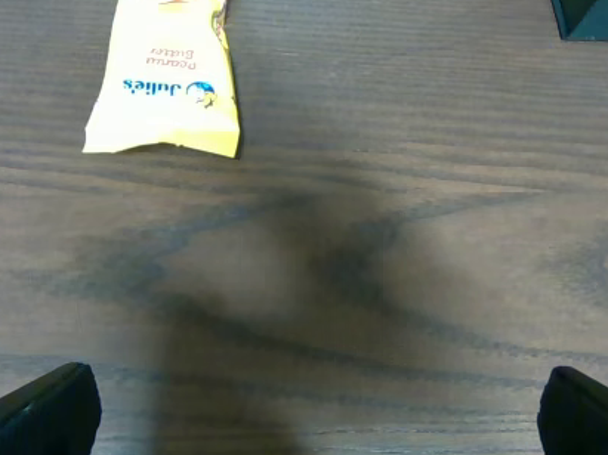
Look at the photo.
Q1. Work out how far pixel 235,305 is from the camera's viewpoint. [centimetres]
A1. About 19.9 cm

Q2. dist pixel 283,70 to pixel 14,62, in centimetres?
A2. About 13.0 cm

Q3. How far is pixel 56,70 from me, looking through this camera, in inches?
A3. About 9.2 in

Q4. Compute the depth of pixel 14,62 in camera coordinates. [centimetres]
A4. About 23.3 cm

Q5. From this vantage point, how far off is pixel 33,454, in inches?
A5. About 3.2 in

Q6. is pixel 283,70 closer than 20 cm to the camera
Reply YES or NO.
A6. NO

